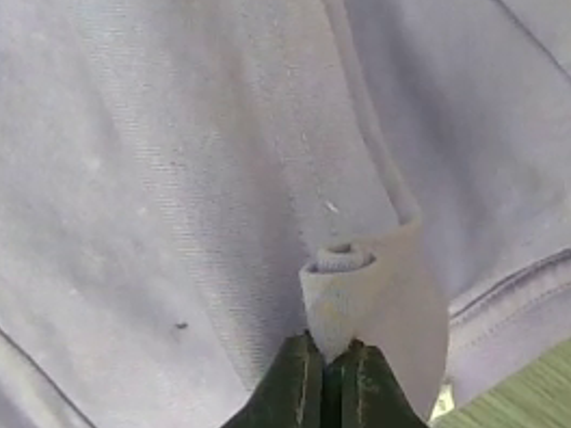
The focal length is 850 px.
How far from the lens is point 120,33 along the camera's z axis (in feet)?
0.63

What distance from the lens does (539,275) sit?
23.5 centimetres

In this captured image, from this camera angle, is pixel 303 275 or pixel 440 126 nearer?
pixel 303 275

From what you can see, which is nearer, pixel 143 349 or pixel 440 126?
pixel 440 126

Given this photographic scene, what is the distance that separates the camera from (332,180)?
17.4cm

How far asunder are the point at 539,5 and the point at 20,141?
14.7 cm

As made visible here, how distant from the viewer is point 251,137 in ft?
0.57

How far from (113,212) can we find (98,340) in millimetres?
39

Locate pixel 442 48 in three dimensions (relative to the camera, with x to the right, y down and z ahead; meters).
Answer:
(0.043, -0.045, 0.229)

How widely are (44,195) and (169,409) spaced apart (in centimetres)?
7.4

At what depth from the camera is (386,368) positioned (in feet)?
0.41

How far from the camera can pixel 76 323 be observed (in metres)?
0.26

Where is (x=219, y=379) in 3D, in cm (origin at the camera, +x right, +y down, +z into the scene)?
(-2.0, 5.0, 25.7)

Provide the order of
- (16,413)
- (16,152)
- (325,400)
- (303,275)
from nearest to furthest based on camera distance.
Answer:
(325,400) → (303,275) → (16,152) → (16,413)

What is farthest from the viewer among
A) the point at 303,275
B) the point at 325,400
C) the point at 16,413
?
the point at 16,413

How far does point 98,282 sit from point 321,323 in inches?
5.10

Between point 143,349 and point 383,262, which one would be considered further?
point 143,349

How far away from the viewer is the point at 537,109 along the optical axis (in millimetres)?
227

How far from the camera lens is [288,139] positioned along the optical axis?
0.18 metres

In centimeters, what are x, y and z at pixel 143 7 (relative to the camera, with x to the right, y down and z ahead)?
(-3.0, -4.5, 18.9)

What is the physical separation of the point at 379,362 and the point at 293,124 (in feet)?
0.22

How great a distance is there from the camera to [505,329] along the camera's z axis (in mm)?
240

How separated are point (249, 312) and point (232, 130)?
4.0cm
